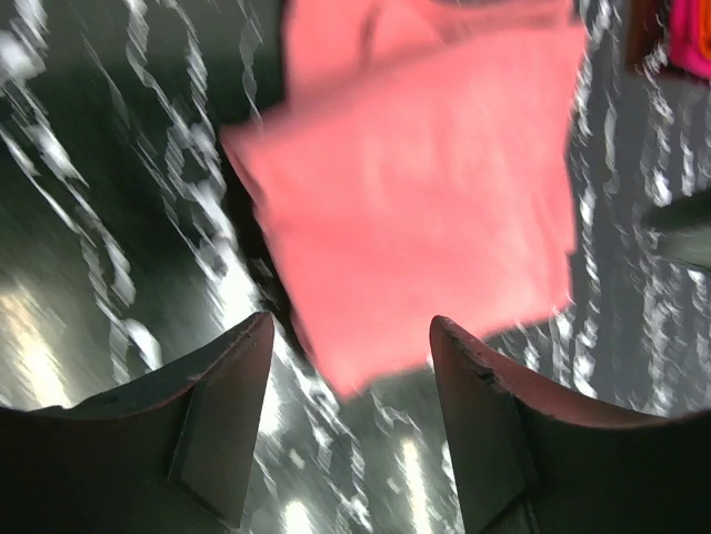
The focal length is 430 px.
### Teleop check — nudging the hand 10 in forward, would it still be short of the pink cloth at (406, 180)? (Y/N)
N

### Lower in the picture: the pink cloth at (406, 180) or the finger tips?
The finger tips

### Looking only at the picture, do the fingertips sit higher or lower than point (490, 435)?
Higher

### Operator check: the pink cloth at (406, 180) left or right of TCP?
Right

